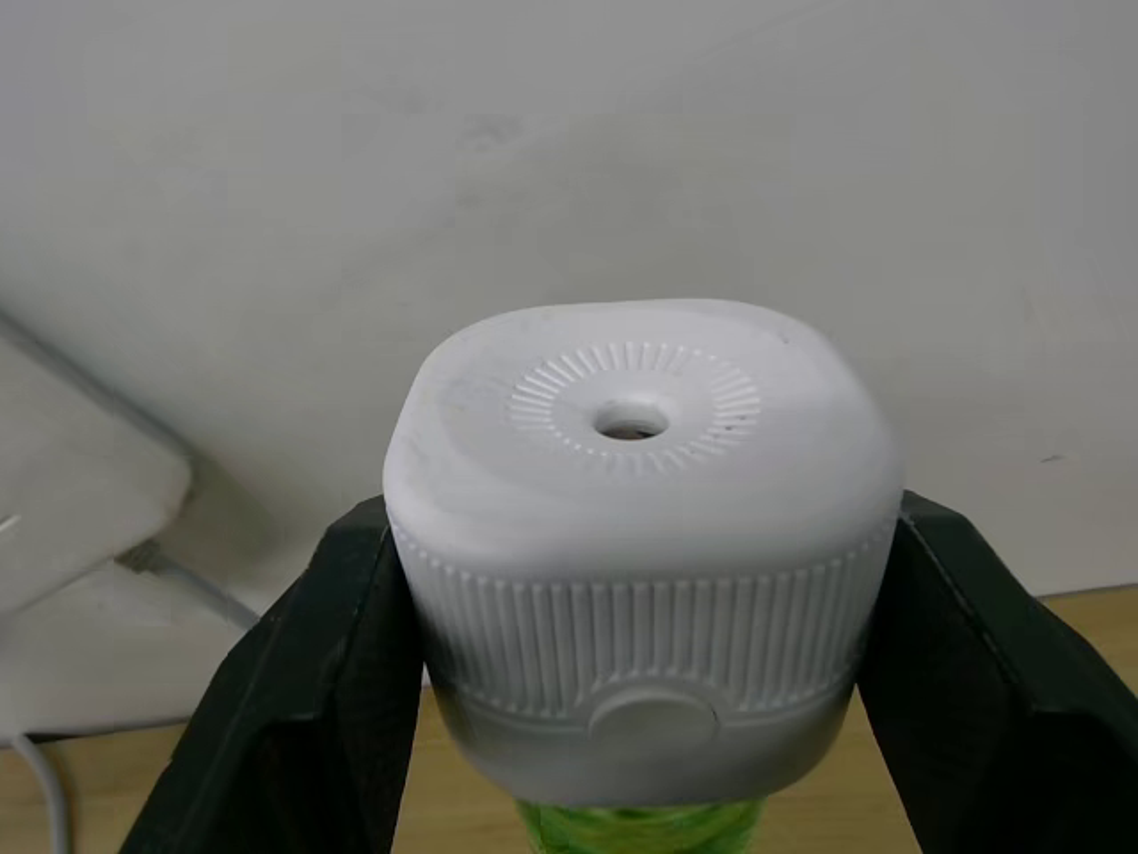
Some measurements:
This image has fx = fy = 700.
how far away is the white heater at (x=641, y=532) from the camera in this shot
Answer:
6.2 centimeters.
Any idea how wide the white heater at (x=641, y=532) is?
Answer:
4.9 centimeters.
